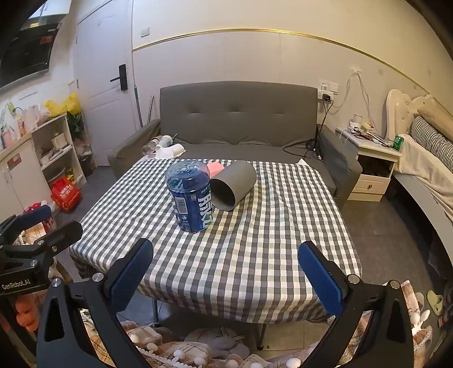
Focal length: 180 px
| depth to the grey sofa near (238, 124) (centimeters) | 114.0 |
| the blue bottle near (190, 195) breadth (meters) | 0.060 |
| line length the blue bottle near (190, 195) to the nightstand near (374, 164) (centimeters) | 143.1 |
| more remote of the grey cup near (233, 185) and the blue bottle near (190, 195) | grey cup |
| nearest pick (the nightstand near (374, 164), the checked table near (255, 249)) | checked table |
